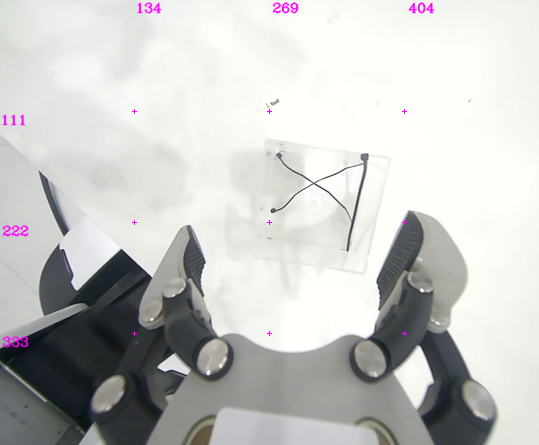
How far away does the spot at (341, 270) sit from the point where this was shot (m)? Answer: Around 0.207 m.
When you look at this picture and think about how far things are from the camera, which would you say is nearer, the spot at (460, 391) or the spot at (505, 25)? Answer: The spot at (460, 391).
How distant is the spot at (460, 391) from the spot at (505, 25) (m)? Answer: Around 0.257 m.
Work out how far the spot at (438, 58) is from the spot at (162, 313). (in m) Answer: Around 0.254 m.
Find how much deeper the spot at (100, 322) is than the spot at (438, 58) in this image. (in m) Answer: Around 0.365 m.
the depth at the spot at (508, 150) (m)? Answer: Around 0.154 m.
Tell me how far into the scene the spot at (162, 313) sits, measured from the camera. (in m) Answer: Around 0.085 m.
